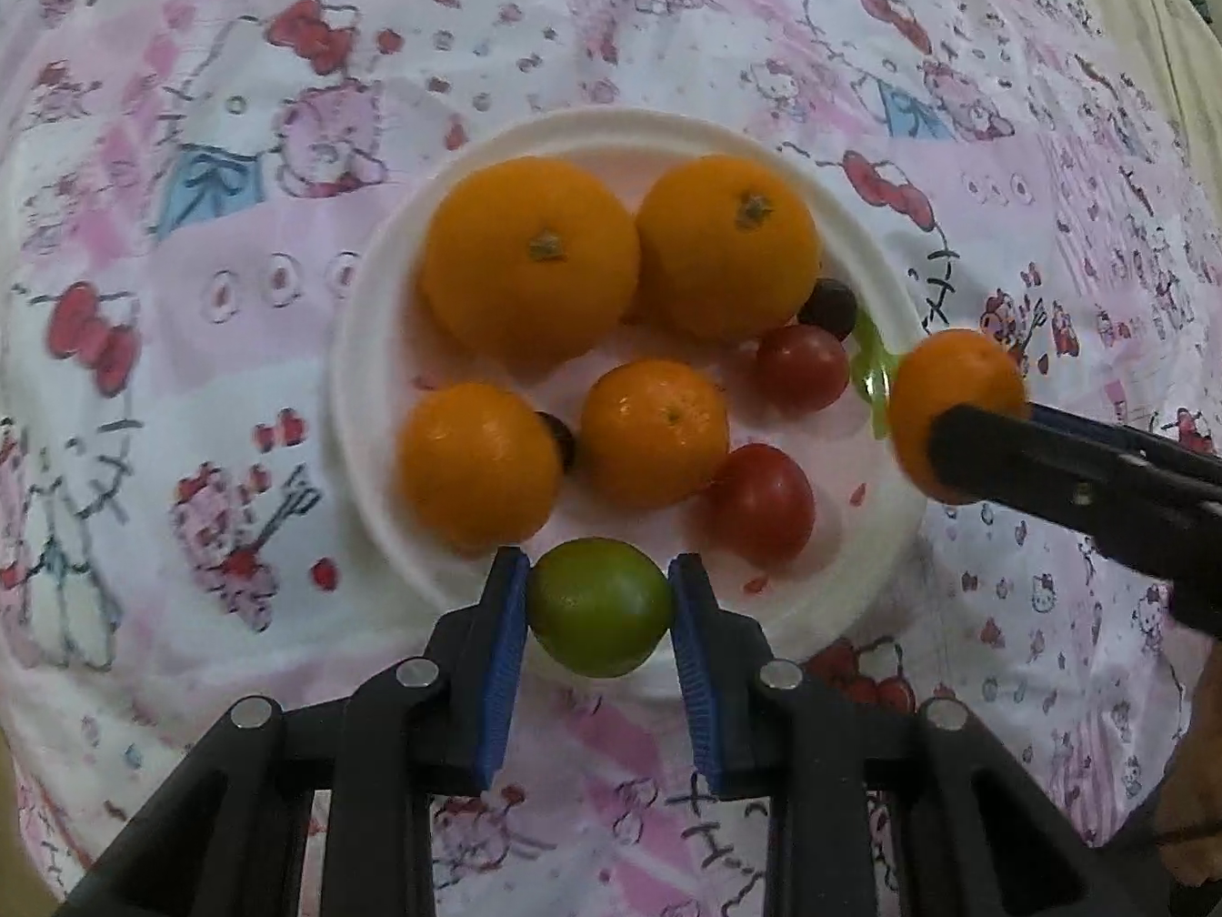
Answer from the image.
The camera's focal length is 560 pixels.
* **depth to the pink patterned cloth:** 16.3 centimeters
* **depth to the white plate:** 15.6 centimeters
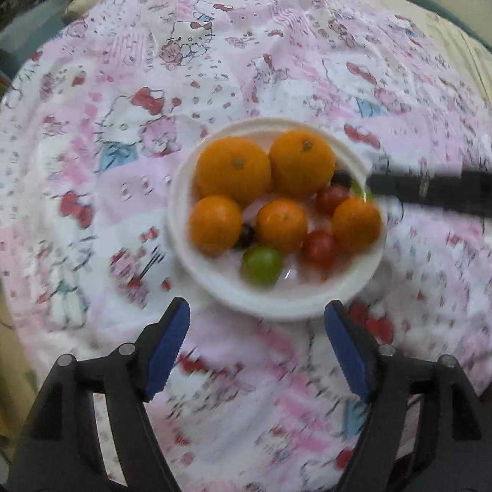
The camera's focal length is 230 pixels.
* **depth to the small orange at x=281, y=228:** 17.8 centimeters
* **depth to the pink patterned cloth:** 21.4 centimeters
